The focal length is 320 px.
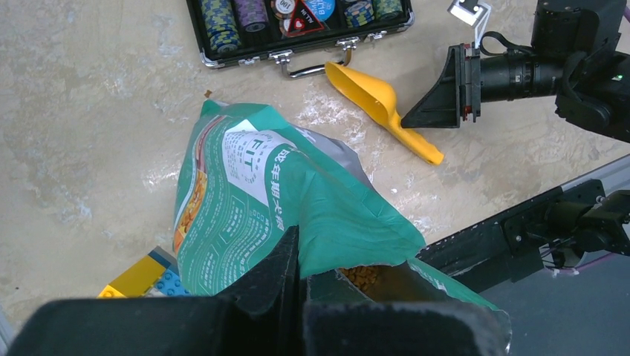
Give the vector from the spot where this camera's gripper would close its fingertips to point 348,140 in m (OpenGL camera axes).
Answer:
(0.052, 0.086, -0.340)

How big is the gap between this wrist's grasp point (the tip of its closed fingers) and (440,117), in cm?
34.3

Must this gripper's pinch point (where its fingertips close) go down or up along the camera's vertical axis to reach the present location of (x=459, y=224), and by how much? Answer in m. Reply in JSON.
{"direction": "down", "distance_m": 0.048}

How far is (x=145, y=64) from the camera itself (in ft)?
1.42

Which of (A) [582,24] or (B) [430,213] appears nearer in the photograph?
(A) [582,24]

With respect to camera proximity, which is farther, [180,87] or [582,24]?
[180,87]

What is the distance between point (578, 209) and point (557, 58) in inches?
10.45

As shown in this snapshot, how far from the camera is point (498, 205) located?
0.54 m

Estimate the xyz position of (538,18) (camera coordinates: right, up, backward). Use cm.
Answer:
(22.9, 17.1, -33.1)

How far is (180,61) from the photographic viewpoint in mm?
440

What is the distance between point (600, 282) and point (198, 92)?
766 mm

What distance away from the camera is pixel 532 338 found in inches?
22.27

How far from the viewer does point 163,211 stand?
0.45 m

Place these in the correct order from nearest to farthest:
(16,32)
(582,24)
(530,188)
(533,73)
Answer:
(582,24) < (533,73) < (16,32) < (530,188)

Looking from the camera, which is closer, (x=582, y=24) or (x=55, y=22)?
(x=582, y=24)

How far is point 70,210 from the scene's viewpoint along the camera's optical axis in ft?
1.43

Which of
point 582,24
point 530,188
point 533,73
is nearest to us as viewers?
point 582,24

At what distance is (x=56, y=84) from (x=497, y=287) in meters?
0.74

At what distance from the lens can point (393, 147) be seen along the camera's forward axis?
500 mm

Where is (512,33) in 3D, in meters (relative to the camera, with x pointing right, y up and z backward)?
(0.315, 0.240, -0.515)

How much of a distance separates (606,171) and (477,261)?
29.1 centimetres

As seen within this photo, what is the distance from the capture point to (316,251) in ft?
0.35

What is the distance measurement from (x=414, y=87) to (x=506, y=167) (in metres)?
0.21

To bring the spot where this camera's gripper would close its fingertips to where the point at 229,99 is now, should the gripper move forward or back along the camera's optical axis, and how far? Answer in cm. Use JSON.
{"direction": "forward", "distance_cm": 30.7}

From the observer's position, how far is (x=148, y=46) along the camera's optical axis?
43.2 centimetres

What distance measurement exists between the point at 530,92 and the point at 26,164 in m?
0.65

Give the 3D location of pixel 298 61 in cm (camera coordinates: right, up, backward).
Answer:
(-3.2, 17.3, -46.4)
